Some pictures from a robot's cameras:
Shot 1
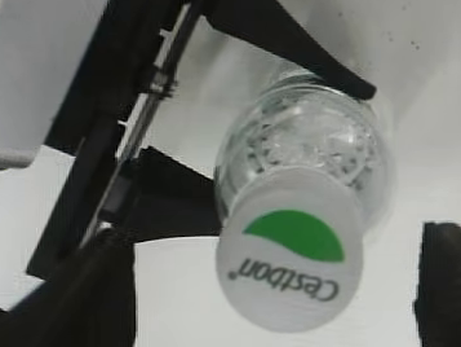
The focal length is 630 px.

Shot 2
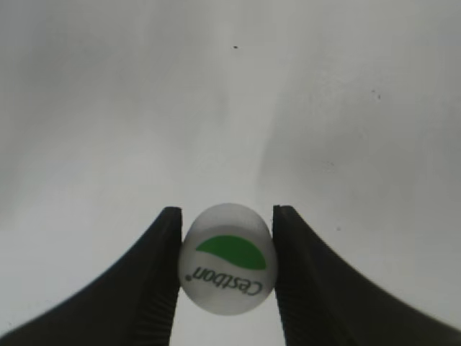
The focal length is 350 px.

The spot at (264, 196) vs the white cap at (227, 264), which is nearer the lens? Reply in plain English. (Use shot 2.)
Pretty sure it's the white cap at (227, 264).
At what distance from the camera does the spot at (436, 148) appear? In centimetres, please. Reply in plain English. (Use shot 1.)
31.9 cm.
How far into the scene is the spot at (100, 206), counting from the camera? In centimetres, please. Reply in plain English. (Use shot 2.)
17.9 cm, roughly.
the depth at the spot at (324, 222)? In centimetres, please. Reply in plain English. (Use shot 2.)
18.2 cm.
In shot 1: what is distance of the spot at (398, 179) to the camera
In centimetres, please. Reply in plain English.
Around 32.6 cm.
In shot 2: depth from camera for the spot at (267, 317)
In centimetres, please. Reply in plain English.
I'd say 18.6 cm.
